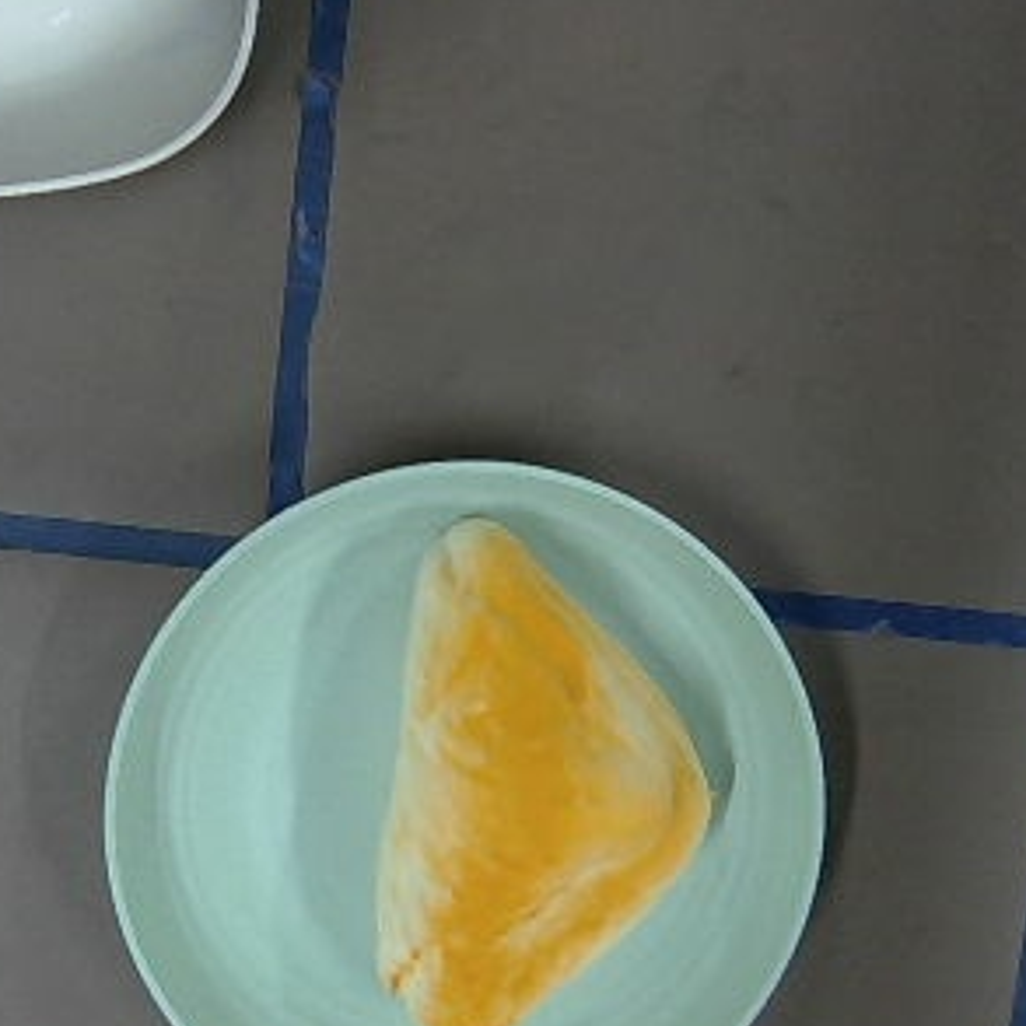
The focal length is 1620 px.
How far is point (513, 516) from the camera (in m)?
0.451
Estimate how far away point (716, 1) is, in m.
0.451
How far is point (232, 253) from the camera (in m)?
0.451
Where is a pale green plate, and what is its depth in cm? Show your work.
Pixel: (250, 765)
Edges: (106, 812), (821, 812)
Apparent size = 821 - 106 = 715 px
Physical size ≈ 20.0 cm
Depth = focal length · physical size / apparent size = 1620 · 20.0 / 715 = 45.3 cm
